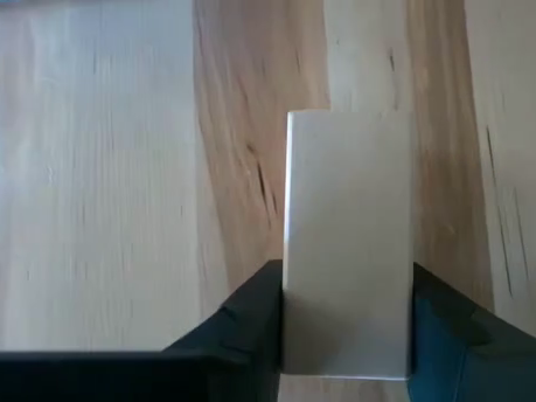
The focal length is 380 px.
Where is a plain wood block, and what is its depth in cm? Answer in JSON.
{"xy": [349, 152], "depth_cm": 8.8}
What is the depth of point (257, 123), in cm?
12.1
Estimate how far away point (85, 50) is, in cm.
12.8
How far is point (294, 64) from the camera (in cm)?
12.1
